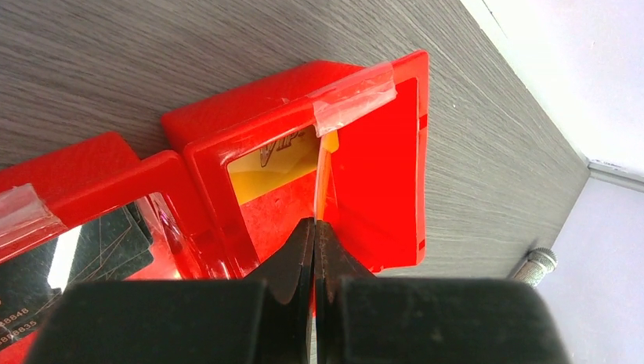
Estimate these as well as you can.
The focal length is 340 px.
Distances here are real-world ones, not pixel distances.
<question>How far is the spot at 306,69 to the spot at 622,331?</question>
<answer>Approx. 93.2 centimetres</answer>
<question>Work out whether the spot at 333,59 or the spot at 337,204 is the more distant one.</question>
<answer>The spot at 337,204</answer>
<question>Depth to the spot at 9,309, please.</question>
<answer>Approx. 14.8 centimetres</answer>
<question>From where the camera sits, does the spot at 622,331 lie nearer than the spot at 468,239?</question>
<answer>No</answer>
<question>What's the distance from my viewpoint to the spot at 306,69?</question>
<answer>Approx. 19.6 centimetres</answer>
